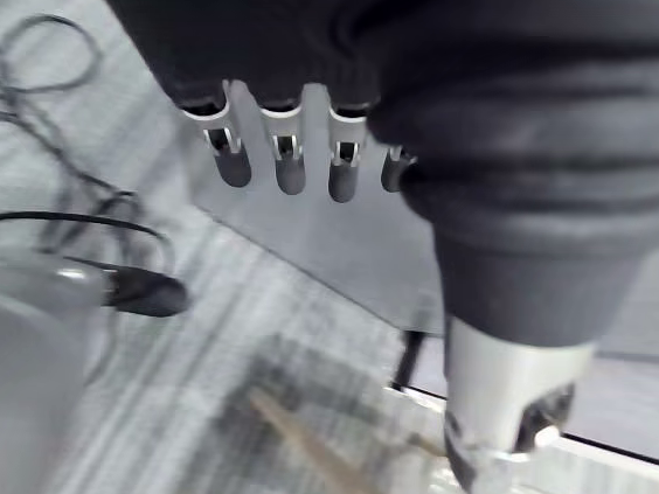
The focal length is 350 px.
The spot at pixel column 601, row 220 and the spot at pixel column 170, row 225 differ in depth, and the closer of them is the spot at pixel column 601, row 220.
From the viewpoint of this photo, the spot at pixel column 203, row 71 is 8.2 centimetres away.
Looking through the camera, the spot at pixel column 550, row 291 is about 9.6 centimetres away.
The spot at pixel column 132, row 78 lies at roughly 62.4 centimetres from the camera.
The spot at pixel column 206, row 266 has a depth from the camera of 63.8 centimetres.
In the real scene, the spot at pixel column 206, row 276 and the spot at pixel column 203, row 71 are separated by 59.4 centimetres, point to point.
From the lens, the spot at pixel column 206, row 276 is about 63.6 centimetres away.
